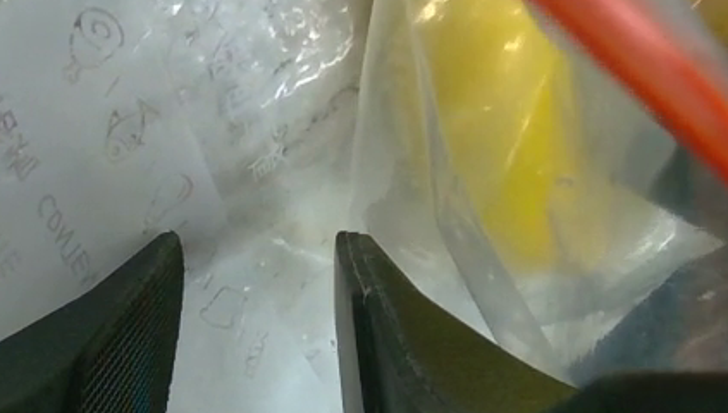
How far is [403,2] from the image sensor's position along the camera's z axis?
15.1 centimetres

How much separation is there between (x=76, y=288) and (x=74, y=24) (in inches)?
2.04

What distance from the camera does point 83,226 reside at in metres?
0.135

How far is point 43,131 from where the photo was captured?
0.401 feet

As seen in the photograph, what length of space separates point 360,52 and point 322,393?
3.71 inches

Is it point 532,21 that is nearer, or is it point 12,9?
point 12,9

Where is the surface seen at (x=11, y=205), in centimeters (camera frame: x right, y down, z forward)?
(-6.2, 0.0, 12.5)

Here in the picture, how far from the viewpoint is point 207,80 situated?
137mm

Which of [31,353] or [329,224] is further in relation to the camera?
[329,224]

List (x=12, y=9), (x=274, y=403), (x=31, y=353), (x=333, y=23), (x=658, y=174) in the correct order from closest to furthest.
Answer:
(x=31, y=353)
(x=12, y=9)
(x=333, y=23)
(x=658, y=174)
(x=274, y=403)

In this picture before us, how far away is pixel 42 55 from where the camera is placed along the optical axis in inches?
4.58

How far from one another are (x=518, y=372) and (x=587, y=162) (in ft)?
0.344

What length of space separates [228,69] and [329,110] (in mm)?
28

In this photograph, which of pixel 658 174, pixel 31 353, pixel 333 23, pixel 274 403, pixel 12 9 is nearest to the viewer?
pixel 31 353

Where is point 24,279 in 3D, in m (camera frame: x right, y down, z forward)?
(-0.063, 0.014, 0.133)

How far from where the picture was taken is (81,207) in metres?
0.133

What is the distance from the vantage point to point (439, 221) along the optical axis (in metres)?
0.179

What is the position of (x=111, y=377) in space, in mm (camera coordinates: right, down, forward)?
(-30, 20, 88)

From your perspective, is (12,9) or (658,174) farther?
(658,174)

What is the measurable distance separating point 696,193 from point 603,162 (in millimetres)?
20

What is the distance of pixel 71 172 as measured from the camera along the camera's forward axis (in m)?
0.129

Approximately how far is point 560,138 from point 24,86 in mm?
115

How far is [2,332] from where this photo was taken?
0.135 m
